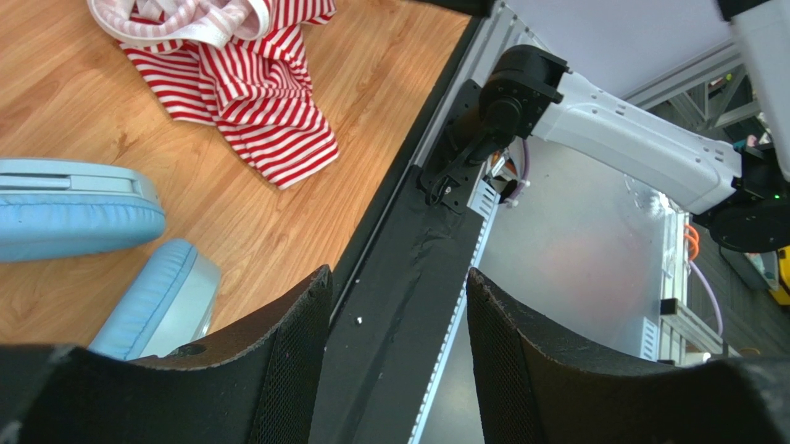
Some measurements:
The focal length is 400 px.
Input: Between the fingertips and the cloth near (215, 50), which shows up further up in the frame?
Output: the cloth near (215, 50)
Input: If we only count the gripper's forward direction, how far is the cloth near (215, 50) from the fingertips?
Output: 24.1 cm
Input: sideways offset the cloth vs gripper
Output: 15.5 cm to the left
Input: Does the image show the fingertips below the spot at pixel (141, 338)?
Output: no
